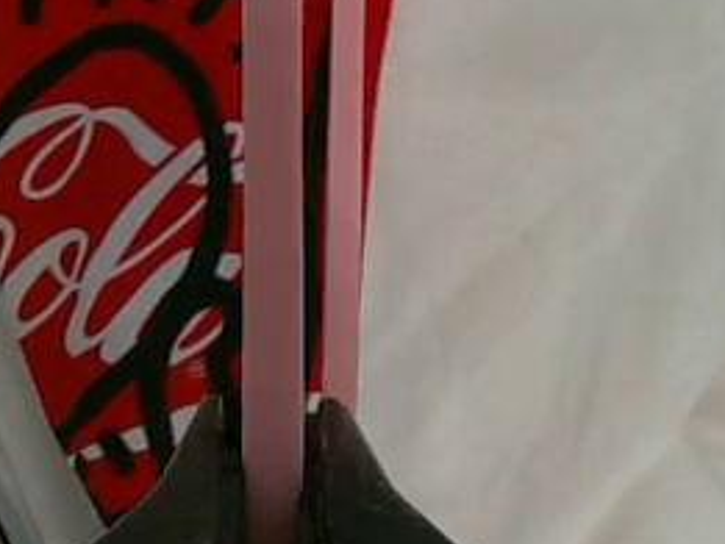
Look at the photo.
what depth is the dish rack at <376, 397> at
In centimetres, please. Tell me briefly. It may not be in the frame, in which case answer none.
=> none
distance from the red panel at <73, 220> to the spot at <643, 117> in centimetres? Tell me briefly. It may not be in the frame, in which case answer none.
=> My estimate is 16.3 centimeters.
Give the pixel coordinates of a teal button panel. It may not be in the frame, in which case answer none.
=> none
